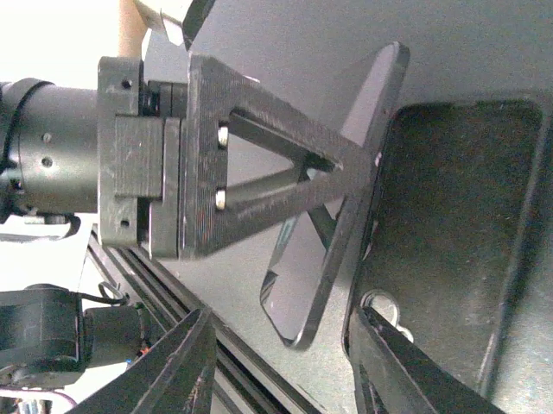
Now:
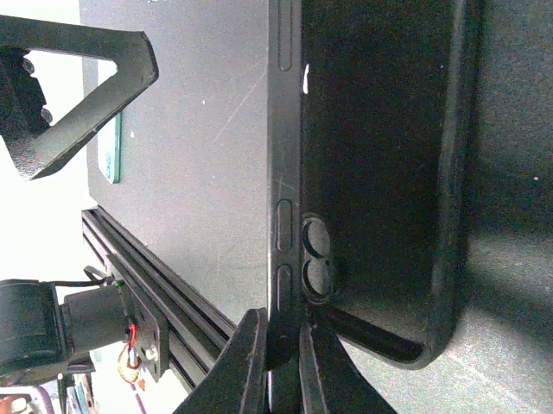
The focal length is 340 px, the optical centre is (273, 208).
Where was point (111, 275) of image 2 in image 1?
[127, 297]
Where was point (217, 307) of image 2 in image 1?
[257, 348]
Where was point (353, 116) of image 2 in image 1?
[431, 227]
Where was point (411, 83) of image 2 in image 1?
[483, 219]
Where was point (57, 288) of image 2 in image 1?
[83, 300]
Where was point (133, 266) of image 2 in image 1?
[153, 291]
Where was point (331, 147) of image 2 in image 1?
[407, 244]
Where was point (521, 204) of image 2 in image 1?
out of view
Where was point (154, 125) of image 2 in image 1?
hidden
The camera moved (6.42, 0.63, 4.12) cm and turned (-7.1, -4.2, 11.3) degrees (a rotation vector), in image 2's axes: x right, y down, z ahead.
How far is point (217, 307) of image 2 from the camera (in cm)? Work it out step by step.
Match in image 1: (257, 348)
Lens distortion: small
With the camera's turn undone = (257, 348) rotated by (7.1, 4.2, -11.3) degrees = (305, 299)
Disparity in x = 305 - 217 = 88 px
Pixels from centre = 305 - 273 = 32 px
Depth = (focal length * move right - pixels from centre * move ahead) / disparity = (340 * 6.42 - 32 * 4.12) / 88 = (2182.8 - 131.84) / 88 = 2050.96 / 88 = 23.3 cm
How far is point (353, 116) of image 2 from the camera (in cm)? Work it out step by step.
Match in image 1: (431, 227)
Lens distortion: small
With the camera's turn undone = (431, 227) rotated by (7.1, 4.2, -11.3) degrees = (460, 150)
Disparity in x = 460 - 353 = 107 px
Pixels from centre = 460 - 273 = 187 px
Depth = (focal length * move right - pixels from centre * move ahead) / disparity = (340 * 6.42 - 187 * 4.12) / 107 = (2182.8 - 770.44) / 107 = 1412.36 / 107 = 13.2 cm
